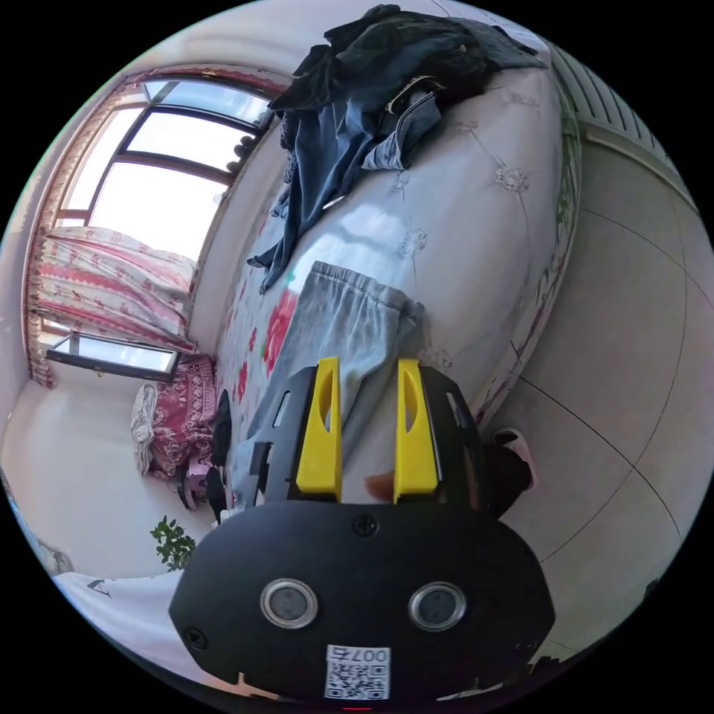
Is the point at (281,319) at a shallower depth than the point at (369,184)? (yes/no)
No.

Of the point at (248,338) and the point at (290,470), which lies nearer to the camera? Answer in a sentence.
From the camera's viewpoint, the closer of the point at (248,338) and the point at (290,470) is the point at (290,470).

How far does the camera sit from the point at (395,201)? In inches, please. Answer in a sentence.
The camera depth at the point at (395,201) is 7.3 inches.

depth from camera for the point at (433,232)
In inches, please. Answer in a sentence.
The distance between the lens and the point at (433,232) is 5.7 inches.

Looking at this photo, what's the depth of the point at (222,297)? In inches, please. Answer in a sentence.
The point at (222,297) is at a depth of 59.5 inches.

